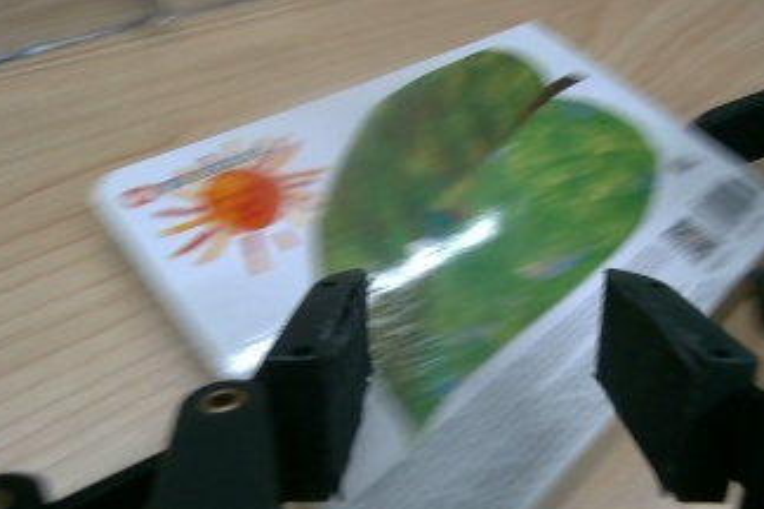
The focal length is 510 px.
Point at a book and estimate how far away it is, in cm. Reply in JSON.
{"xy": [484, 177], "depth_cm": 15.7}
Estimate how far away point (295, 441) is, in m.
0.074
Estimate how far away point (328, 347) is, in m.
0.076
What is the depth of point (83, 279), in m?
0.128
